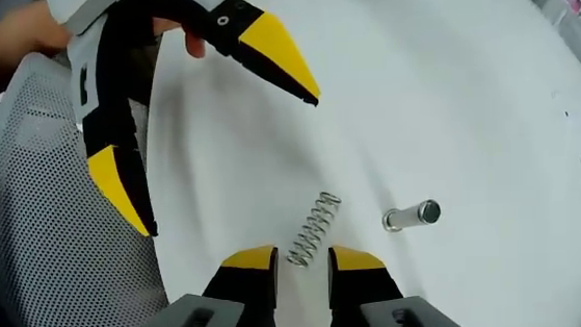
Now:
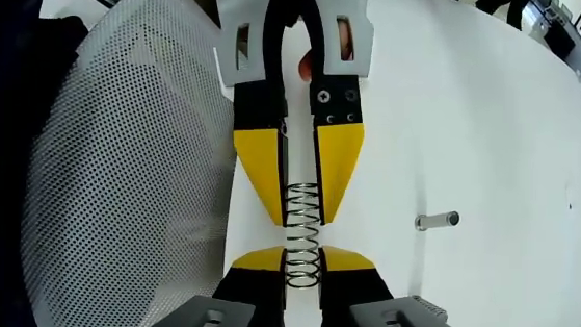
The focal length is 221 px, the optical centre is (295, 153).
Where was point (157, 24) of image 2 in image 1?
[40, 107]
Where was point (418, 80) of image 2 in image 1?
[333, 46]
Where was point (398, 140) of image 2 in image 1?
[326, 126]
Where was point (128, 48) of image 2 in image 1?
[22, 137]
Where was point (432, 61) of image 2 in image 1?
[347, 20]
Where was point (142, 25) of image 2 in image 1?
[28, 114]
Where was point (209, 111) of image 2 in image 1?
hidden
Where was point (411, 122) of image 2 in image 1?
[337, 97]
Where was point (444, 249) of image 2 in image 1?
[439, 239]
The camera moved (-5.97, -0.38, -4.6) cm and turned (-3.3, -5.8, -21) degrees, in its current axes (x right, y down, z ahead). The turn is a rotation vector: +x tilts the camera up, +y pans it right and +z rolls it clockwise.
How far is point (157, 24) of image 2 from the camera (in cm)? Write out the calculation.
Same point in image 1: (40, 107)
Lens distortion: too large to triangulate
Depth ≈ 14.7 cm
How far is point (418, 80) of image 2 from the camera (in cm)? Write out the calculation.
Same point in image 1: (333, 46)
Lens distortion: too large to triangulate
Depth ≈ 24.6 cm
